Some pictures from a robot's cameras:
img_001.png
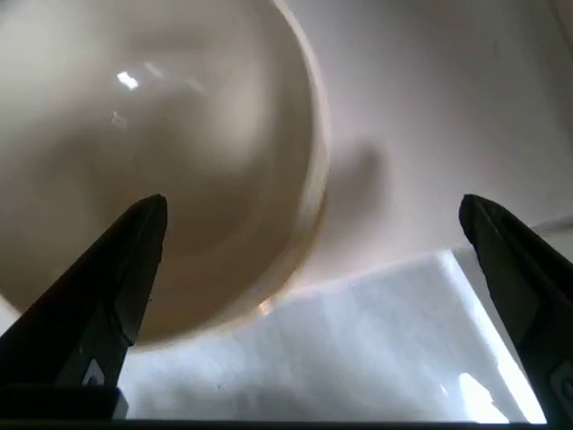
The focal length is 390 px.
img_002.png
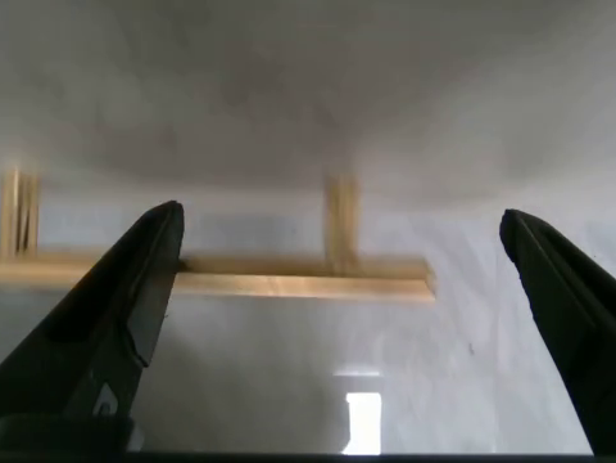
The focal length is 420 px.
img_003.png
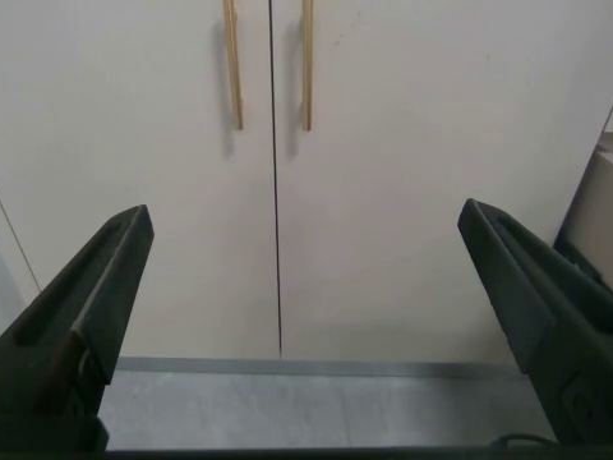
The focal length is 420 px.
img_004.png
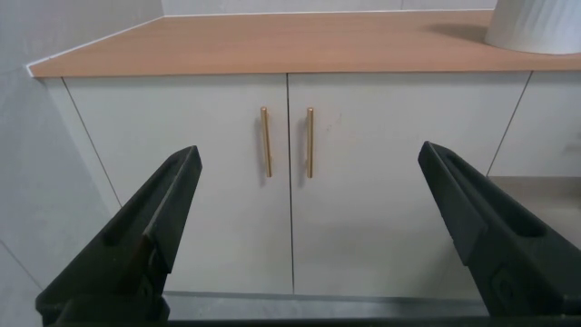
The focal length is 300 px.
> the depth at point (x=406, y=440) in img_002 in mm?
535 millimetres
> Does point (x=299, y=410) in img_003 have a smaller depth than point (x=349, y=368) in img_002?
No
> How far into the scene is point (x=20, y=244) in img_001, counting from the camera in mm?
171 millimetres
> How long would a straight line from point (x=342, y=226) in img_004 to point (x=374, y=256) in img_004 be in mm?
140 millimetres
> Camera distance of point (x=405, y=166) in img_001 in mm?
449 millimetres
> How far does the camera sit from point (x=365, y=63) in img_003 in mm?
465 millimetres
